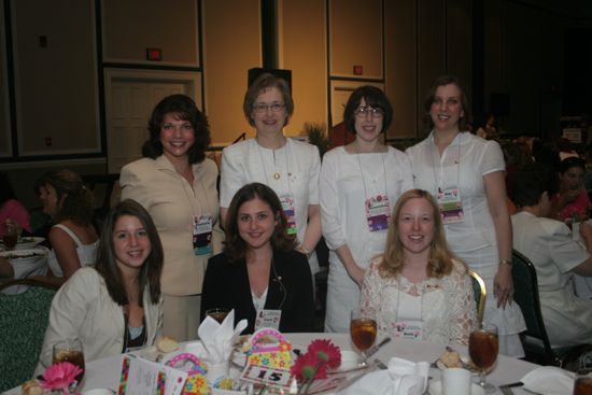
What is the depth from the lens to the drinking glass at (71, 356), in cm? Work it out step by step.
Edge pixels: (75, 339), (75, 386)
Real size across the line of sight ~ 11.7 cm
Apparent size = 386 - 339 = 47 px
Focal length ~ 610 px
Depth = focal length * real size / apparent size = 610 * 11.7 / 47 = 151.9 cm
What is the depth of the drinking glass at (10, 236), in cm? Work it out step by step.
Edge pixels: (13, 222), (8, 248)
Real size across the line of sight ~ 16.4 cm
Apparent size = sqrt((13 - 8)**2 + (248 - 222)**2) = 26 px
Depth = focal length * real size / apparent size = 610 * 16.4 / 26 = 384.8 cm
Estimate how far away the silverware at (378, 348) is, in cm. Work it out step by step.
Edge pixels: (366, 357), (390, 337)
Real size across the line of sight ~ 9.4 cm
Apparent size = sqrt((390 - 366)**2 + (357 - 337)**2) = 31 px
Depth = focal length * real size / apparent size = 610 * 9.4 / 31 = 185.0 cm
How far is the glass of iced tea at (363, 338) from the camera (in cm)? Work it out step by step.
Edge pixels: (362, 316), (362, 362)
Real size across the line of sight ~ 13.1 cm
Apparent size = 362 - 316 = 46 px
Depth = focal length * real size / apparent size = 610 * 13.1 / 46 = 173.7 cm
